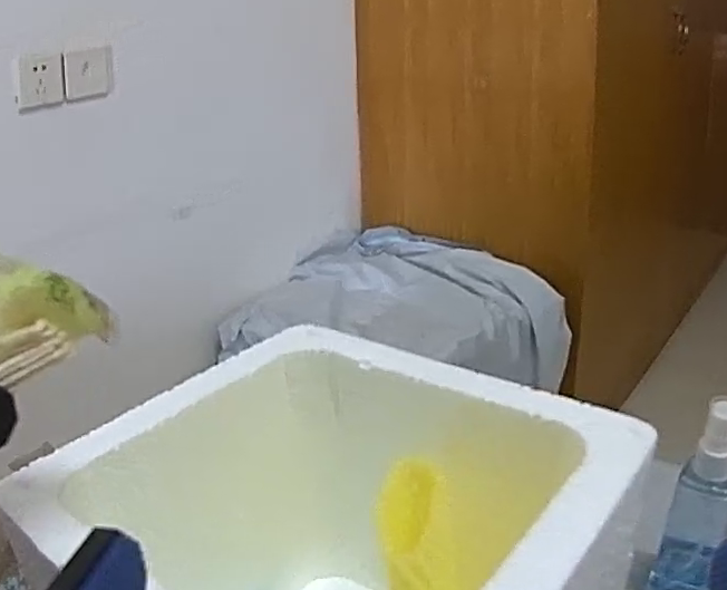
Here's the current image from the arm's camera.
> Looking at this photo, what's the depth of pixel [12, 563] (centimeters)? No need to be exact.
106
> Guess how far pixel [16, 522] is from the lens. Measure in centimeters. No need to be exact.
20
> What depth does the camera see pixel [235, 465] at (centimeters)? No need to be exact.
29
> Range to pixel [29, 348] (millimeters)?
166
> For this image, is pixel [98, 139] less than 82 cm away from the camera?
No.
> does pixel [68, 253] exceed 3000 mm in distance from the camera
No.
